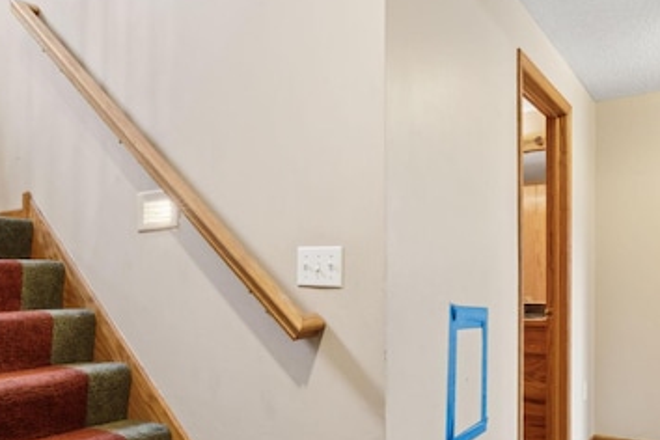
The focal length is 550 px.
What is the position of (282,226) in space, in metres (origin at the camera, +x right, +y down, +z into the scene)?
(-0.14, 0.03, 1.63)

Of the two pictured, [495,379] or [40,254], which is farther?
[40,254]

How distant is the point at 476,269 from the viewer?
1989 millimetres

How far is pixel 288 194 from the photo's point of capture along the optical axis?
1631 millimetres

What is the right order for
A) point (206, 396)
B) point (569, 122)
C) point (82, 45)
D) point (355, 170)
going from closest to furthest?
point (355, 170)
point (206, 396)
point (82, 45)
point (569, 122)

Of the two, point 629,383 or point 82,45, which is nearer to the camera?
point 82,45

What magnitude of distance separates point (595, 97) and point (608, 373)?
1.84m

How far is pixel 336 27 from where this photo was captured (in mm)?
1586

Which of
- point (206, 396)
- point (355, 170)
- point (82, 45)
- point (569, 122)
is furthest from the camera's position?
point (569, 122)

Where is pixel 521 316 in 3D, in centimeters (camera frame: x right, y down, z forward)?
(85, 43, 237)

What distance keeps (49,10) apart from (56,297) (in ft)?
4.19

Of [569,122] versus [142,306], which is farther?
[569,122]

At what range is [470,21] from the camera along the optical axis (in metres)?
2.04

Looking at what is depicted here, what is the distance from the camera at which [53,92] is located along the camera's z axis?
2550mm

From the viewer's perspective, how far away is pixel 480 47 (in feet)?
6.92

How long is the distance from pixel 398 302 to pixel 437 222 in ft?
1.17

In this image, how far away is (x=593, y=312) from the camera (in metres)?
3.56

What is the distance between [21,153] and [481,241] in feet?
7.08

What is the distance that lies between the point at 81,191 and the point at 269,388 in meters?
1.29

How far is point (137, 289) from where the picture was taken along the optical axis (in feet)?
6.79

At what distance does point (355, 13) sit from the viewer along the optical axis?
155cm

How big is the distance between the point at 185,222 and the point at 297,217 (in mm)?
488

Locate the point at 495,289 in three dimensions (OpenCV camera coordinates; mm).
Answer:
(655, 281, 2131)
